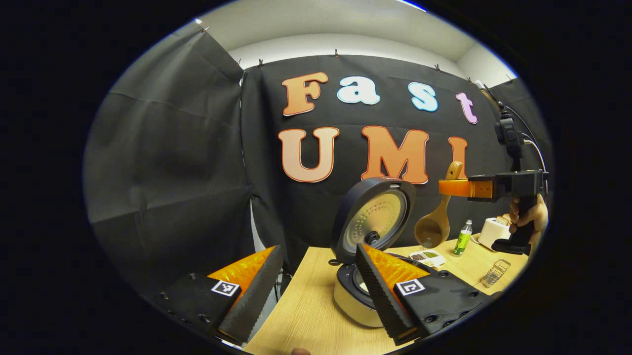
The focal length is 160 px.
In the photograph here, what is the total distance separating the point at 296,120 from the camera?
2.558 feet

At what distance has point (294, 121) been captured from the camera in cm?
78.4

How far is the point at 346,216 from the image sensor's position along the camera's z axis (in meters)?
0.288

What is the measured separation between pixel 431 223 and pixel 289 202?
749 mm

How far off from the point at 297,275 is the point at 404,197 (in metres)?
0.493

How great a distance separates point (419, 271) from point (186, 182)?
695mm

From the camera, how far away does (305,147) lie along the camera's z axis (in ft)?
2.567

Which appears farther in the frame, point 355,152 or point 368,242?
point 355,152

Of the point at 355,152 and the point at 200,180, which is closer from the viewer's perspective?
the point at 200,180

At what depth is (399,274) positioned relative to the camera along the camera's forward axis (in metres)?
0.080

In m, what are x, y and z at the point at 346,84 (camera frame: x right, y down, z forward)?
(0.171, -0.601, 0.710)

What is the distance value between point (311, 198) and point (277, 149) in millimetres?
355

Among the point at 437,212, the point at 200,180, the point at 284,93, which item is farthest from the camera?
the point at 284,93

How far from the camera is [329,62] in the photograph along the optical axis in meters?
0.714

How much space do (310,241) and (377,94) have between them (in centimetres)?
101.7

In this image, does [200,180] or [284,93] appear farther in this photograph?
[284,93]

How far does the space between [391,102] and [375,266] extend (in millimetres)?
867

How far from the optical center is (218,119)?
25.18 inches

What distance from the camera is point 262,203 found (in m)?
0.899

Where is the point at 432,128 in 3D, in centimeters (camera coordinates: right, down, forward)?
(62.6, -31.1, 63.7)

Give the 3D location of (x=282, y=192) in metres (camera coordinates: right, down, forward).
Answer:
(-0.191, 0.080, 0.893)

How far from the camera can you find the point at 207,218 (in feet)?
1.778

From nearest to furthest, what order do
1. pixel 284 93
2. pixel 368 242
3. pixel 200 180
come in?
1. pixel 368 242
2. pixel 200 180
3. pixel 284 93
